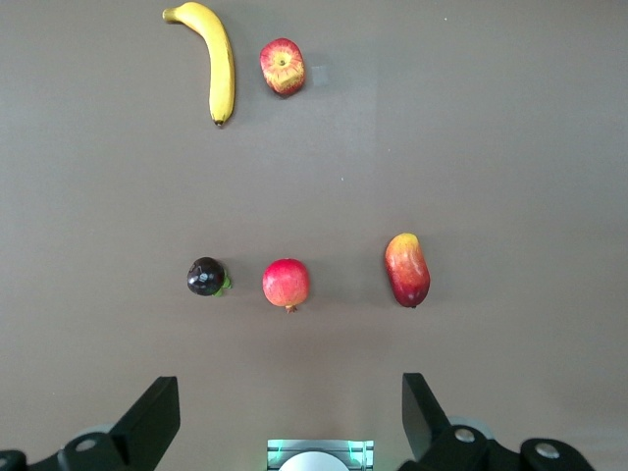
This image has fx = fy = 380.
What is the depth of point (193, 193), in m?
0.633
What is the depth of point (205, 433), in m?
0.697
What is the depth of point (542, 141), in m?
0.616
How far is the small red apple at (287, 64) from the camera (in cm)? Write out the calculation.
Actual size ≈ 6.0 cm
Edges: (263, 73), (302, 60)
Size in the image = sqrt((302 - 263)^2 + (73 - 60)^2) = 41 px
Depth = focal length * actual size / size in the image = 380 * 6.0 / 41 = 55.6 cm
